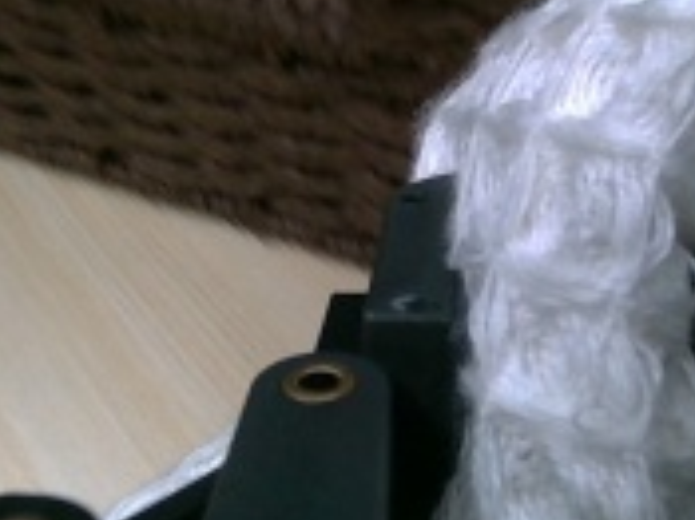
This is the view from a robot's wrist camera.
**Is the spot at (470, 311) nearer the camera than the spot at (137, 244), or is it the reverse?**
the spot at (470, 311)

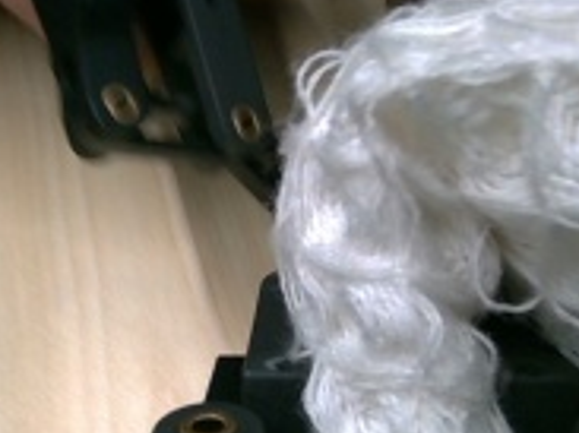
**Is the spot at (245, 55) nearer the camera than the spot at (539, 213), or is it the reverse?**
the spot at (539, 213)

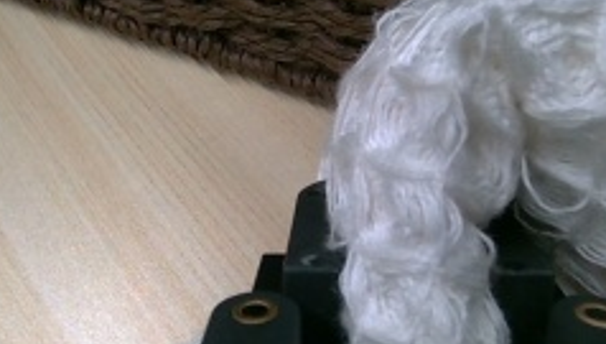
**Is the spot at (36, 85) nearer the camera than the spot at (192, 21), or is it the reverse?**
the spot at (192, 21)

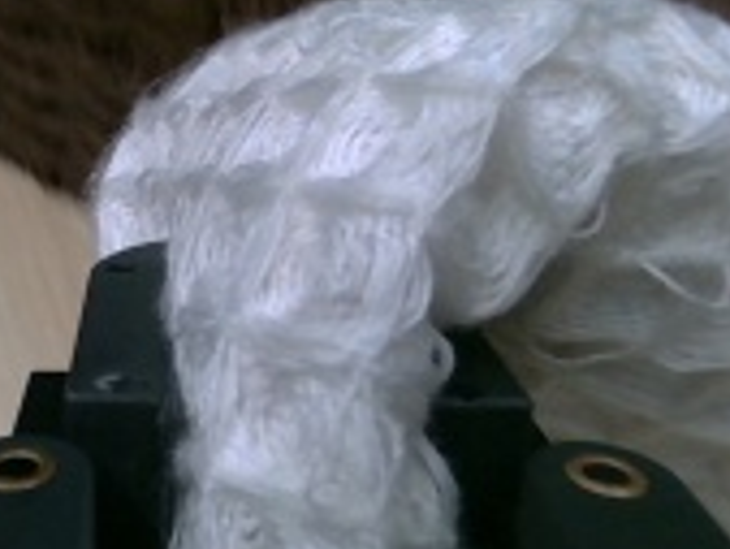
**Is the spot at (58, 157) nearer the camera than the spot at (701, 235), or is it the reverse?**
the spot at (701, 235)

